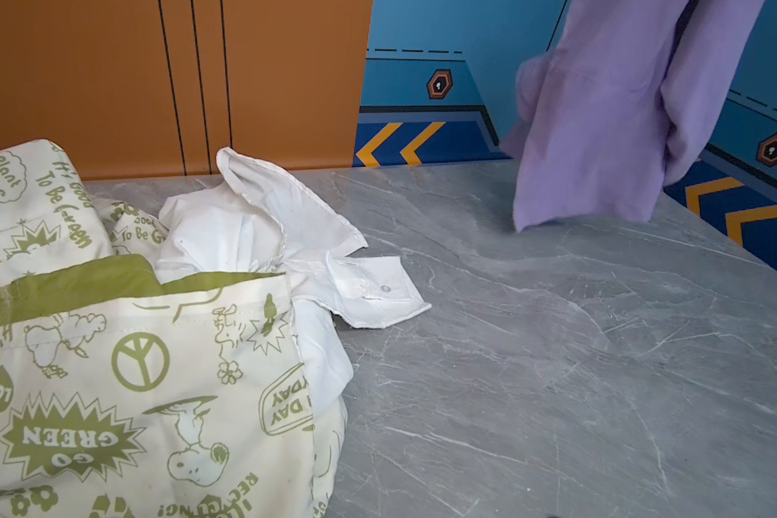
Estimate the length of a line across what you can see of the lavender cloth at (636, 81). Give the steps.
Real size ≈ 18.9 cm
Edges: (553, 48), (718, 114)
Apparent size = √((718 − 553)² + (114 − 48)²) = 178 px
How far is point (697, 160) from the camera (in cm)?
75.5
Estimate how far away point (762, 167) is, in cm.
67.0
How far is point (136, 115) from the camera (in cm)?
57.1
